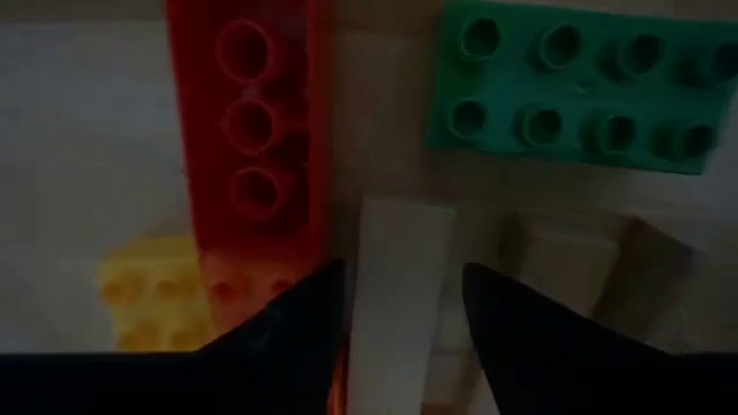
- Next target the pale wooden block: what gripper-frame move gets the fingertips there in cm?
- 0.3 centimeters left, 0.5 centimeters down and 0.1 centimeters forward
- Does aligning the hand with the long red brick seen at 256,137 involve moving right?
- Nope
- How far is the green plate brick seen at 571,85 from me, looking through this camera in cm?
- Roughly 8.2 centimeters
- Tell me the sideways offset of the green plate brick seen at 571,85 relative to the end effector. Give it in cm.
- 3.3 centimeters right
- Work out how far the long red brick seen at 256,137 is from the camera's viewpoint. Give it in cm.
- Roughly 9.1 centimeters
